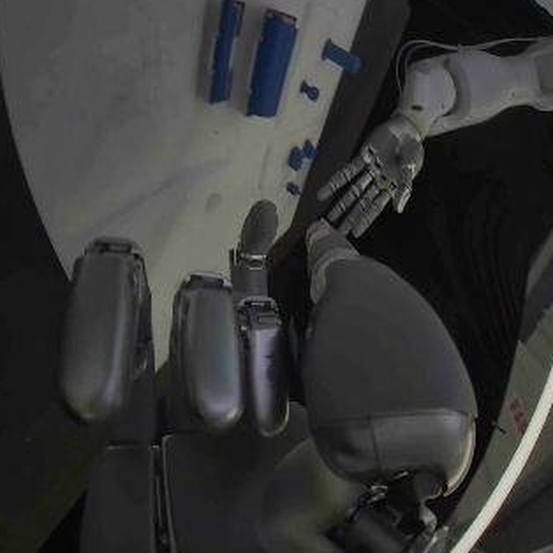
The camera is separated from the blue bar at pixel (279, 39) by 14.0 centimeters.
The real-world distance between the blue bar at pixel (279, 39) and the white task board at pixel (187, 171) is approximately 10.7 centimeters.
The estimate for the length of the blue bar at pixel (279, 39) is 6.6 centimeters.
